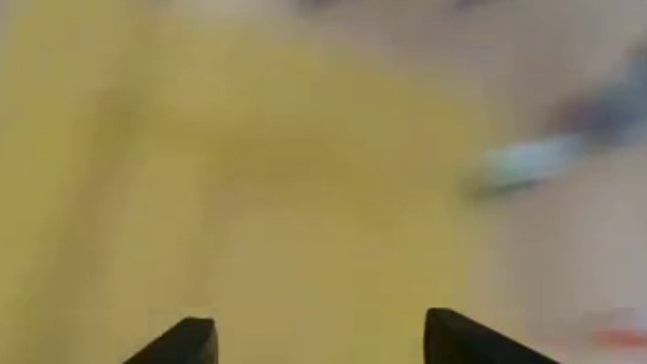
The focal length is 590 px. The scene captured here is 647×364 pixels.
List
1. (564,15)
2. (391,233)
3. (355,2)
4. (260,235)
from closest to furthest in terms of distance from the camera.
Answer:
(260,235), (391,233), (355,2), (564,15)

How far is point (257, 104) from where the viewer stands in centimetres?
28.5

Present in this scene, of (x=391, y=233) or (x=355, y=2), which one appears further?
(x=355, y=2)

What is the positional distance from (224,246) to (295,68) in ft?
0.333

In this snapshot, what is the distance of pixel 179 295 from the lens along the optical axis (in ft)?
0.782

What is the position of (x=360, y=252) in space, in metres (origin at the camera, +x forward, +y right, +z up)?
(0.271, 0.016, -0.032)

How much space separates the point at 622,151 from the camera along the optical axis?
0.344m

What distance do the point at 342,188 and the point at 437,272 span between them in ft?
0.194

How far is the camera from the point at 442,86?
32.4cm

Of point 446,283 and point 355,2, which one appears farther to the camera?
point 355,2

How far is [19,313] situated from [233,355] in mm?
87

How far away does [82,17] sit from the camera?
0.276 metres

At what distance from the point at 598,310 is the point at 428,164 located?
4.36 inches

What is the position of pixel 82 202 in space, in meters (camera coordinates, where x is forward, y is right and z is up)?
(0.241, -0.103, -0.009)

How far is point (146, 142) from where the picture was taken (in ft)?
0.855

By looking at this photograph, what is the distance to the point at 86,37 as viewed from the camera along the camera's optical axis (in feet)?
0.893

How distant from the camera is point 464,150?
312 millimetres

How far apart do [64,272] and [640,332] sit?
275 millimetres

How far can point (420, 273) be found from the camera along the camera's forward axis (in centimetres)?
27.6

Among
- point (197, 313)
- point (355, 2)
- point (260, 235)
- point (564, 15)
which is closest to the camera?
point (197, 313)

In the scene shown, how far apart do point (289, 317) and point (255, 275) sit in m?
0.023

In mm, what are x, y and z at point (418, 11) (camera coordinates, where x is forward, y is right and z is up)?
(340, 52, 93)

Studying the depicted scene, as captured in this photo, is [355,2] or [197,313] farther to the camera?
[355,2]
